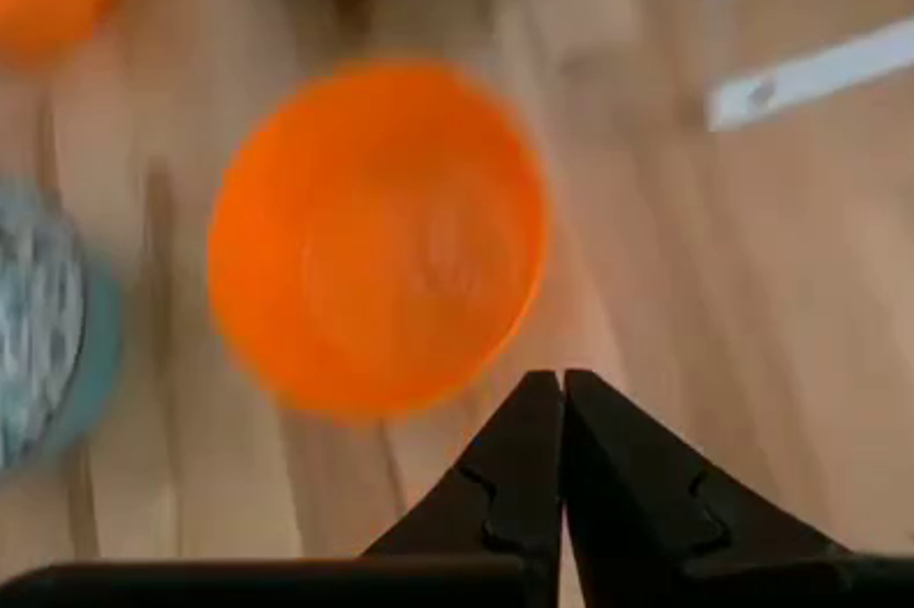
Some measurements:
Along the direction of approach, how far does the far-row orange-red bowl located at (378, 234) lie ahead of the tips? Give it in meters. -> 0.182 m
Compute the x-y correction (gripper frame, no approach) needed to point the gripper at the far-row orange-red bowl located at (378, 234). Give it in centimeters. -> 5.5 cm to the left, 3.3 cm down
